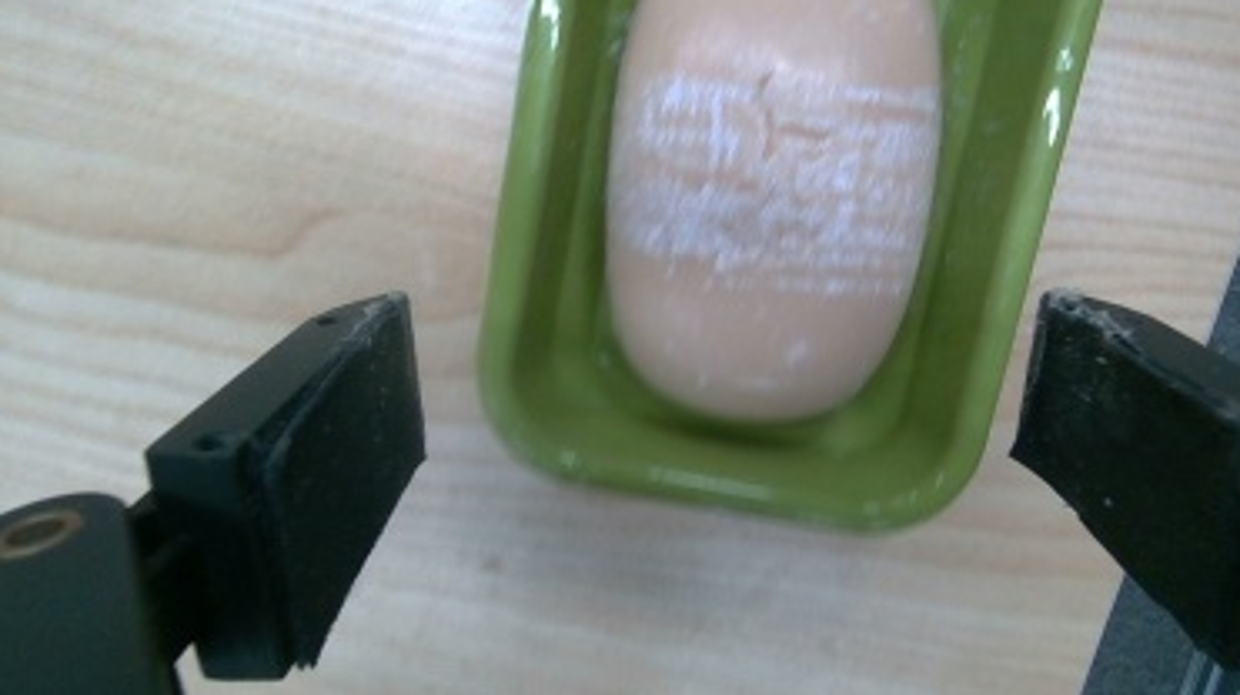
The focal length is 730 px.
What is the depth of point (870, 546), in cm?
17.1
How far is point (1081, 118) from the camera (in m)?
0.155
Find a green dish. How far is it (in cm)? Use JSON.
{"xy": [867, 466], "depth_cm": 13.3}
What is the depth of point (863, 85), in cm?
11.5
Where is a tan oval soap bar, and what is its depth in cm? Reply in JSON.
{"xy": [777, 131], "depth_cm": 11.6}
